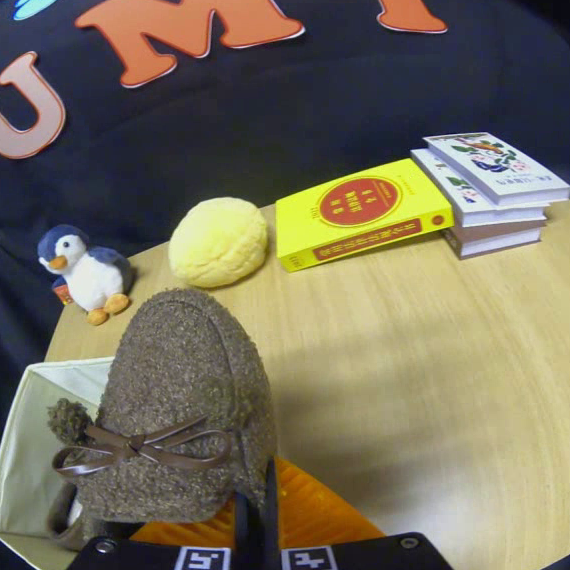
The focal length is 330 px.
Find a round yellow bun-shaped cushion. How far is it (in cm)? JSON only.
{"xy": [220, 233], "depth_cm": 45.1}
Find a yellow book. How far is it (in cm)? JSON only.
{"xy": [380, 206], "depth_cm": 42.4}
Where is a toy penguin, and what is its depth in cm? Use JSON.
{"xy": [95, 271], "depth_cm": 55.0}
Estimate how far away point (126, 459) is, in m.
0.11
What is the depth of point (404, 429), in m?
0.30
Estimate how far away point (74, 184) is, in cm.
63.0
